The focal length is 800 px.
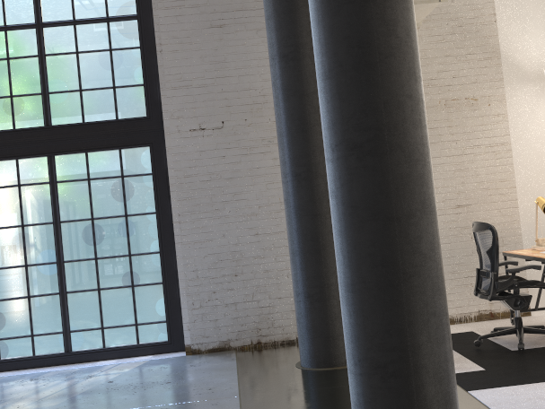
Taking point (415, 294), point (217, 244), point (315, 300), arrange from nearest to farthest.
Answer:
point (415, 294), point (315, 300), point (217, 244)

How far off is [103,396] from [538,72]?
548cm

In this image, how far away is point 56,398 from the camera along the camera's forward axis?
6.77m

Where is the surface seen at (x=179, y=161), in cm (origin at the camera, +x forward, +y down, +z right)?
(820, -44, -96)

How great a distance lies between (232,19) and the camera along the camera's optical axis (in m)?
8.25

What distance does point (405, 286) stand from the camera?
12.4 ft

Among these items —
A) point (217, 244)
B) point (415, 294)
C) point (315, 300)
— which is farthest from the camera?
point (217, 244)

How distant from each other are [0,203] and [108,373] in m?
2.22

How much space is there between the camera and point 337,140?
387cm

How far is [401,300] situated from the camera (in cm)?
377

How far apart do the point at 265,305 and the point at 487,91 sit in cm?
326

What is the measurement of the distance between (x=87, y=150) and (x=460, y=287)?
417 cm

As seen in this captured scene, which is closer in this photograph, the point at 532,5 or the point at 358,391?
the point at 358,391

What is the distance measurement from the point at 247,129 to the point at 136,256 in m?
1.79

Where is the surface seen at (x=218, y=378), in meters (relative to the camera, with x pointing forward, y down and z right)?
(6.93, 1.49, -0.46)

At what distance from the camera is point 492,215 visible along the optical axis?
840 cm

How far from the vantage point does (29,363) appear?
8.35 meters

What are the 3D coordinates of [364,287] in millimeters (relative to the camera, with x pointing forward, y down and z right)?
(3822, 395, 437)

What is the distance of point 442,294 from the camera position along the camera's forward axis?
153 inches

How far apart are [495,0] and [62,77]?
470 cm

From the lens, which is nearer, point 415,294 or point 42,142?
point 415,294

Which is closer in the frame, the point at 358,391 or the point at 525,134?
the point at 358,391

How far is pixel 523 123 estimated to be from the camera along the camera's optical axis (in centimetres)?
842
